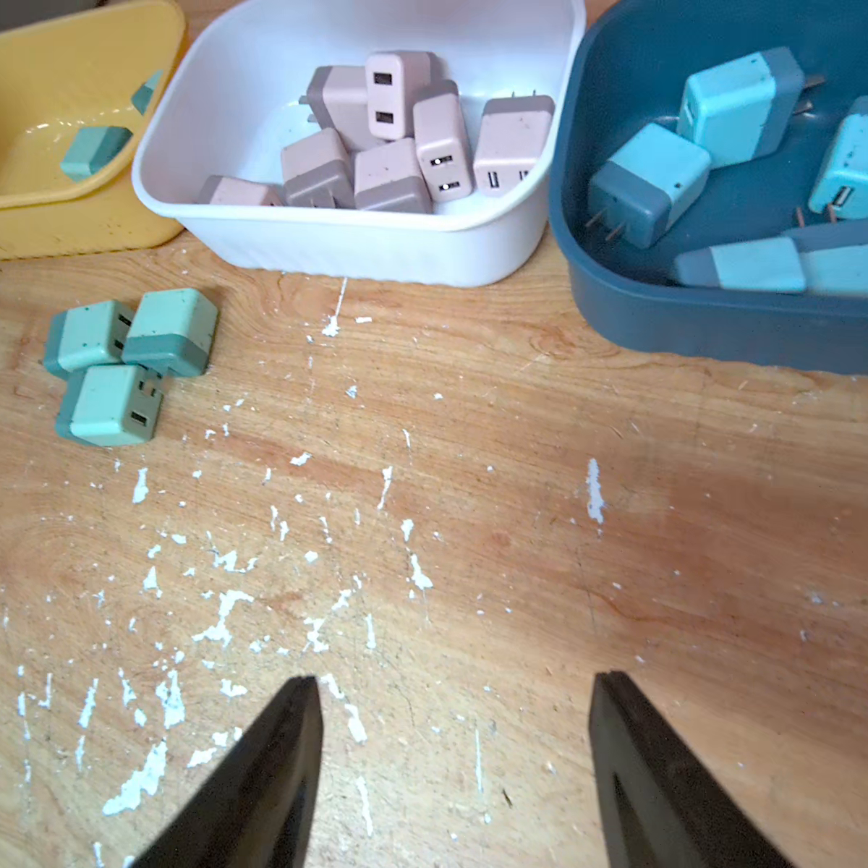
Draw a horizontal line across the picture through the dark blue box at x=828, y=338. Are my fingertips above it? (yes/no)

No.

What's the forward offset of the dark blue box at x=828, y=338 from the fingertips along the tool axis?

That'd be 0.116 metres.

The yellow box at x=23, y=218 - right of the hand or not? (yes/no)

no

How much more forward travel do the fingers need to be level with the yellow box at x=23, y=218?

The yellow box at x=23, y=218: 0.277 metres.

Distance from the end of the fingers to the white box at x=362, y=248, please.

approx 0.214 metres

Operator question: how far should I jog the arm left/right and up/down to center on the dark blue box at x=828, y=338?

Move 0.140 metres right and 0.032 metres up.

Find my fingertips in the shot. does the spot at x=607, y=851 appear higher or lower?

The spot at x=607, y=851 is lower in the shot.

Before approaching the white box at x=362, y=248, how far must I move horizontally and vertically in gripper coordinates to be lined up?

You'd move 0.050 metres left and 0.050 metres up.

